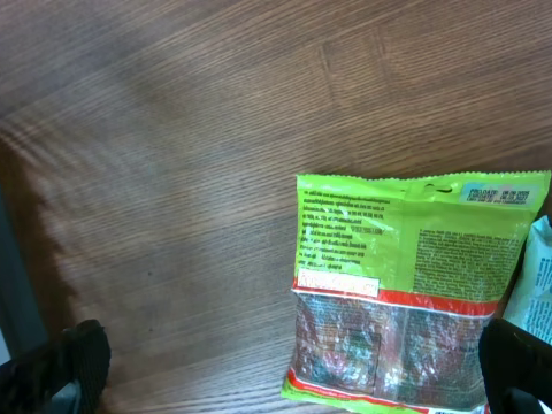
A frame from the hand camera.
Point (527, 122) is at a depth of 22.1 centimetres.
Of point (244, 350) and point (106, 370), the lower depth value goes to point (106, 370).
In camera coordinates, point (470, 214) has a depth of 20.8 centimetres.
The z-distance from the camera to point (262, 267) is 26.6 centimetres.
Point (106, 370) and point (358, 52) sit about 22.0 centimetres from each other.
